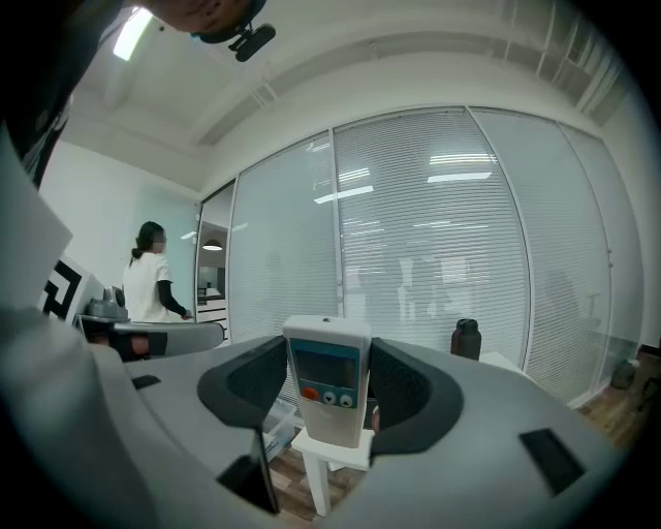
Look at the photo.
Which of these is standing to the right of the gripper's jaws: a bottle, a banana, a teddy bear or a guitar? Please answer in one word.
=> Bottle
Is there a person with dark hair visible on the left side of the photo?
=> Yes, a person with dark hair is visible on the left side.
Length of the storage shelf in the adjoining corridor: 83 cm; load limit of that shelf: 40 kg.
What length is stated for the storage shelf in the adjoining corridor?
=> 83 cm
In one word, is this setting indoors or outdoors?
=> Indoors
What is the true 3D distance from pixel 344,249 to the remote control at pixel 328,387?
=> About 84.3 centimeters, straight-line.
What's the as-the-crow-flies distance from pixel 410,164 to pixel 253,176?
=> My estimate is 142.9 centimeters.
